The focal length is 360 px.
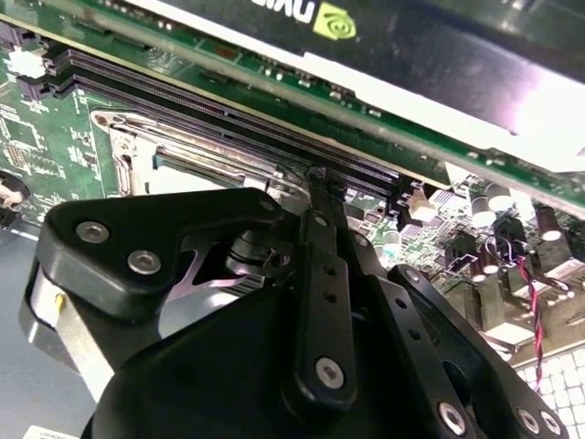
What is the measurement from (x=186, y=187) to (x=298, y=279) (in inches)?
3.89

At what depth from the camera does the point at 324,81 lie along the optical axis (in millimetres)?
49

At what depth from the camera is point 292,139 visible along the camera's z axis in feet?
0.451

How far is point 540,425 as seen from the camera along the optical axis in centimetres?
7.5

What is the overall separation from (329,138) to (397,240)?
0.081 metres

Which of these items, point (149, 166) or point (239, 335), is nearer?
point (239, 335)

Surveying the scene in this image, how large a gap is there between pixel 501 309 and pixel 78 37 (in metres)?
0.184

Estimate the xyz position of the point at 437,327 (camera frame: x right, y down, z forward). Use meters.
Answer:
(0.042, 0.031, 0.103)

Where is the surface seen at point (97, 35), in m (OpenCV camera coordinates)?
(-0.053, -0.050, 0.098)

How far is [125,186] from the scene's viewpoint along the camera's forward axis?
0.583 ft

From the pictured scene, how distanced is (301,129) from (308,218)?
34 mm

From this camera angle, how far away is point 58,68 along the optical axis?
0.415 feet

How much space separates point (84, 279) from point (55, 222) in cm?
1.3

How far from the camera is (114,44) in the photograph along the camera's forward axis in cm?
9.7

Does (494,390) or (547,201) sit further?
(494,390)

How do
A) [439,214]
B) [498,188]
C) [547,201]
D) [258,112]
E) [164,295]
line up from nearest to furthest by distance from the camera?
[547,201] < [164,295] < [258,112] < [498,188] < [439,214]

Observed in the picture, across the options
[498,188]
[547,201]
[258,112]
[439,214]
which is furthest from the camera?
[439,214]

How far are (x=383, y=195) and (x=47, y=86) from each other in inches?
5.18

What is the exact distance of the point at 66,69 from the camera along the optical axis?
0.131 m

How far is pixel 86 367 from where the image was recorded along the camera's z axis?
6.8 centimetres

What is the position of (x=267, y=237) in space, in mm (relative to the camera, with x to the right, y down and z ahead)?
(-7, 6, 114)

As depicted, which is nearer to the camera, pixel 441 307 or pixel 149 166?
pixel 441 307

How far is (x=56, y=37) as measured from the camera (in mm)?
92
